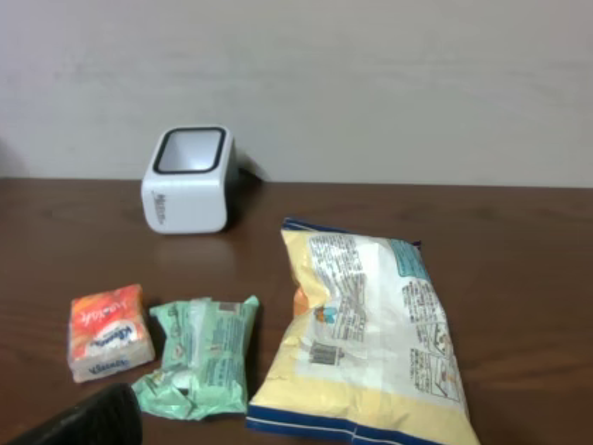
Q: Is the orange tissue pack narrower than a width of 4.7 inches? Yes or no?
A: yes
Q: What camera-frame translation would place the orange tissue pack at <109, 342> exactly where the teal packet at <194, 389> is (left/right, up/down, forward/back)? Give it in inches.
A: right by 2.9, then down by 0.8, then back by 1.6
